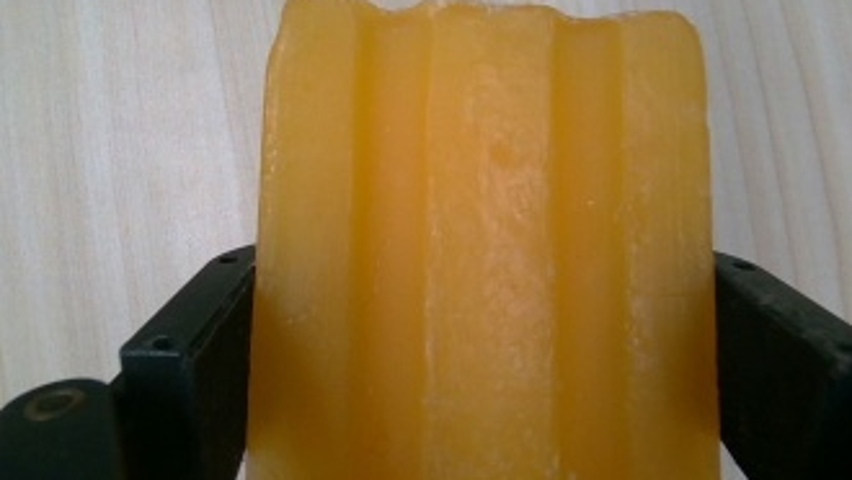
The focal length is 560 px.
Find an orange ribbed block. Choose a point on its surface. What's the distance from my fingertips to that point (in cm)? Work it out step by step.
Where the fingertips would meet: pixel (464, 267), depth ≈ 11.2 cm
Orange ribbed block: pixel (489, 274), depth ≈ 7.8 cm
Forward = object depth - fingertip depth = 7.8 - 11.2 = -3.4 cm
Right of the fingertips ≈ 0.1 cm
Down from the fingertips ≈ -0.1 cm
Distance = √(forward² + right² + down²) = √((-3.4)² + 0.1² + (-0.1)²) = 3.4 cm
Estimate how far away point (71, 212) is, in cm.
17.8
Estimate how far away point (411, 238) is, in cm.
7.9
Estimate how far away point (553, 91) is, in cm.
8.1
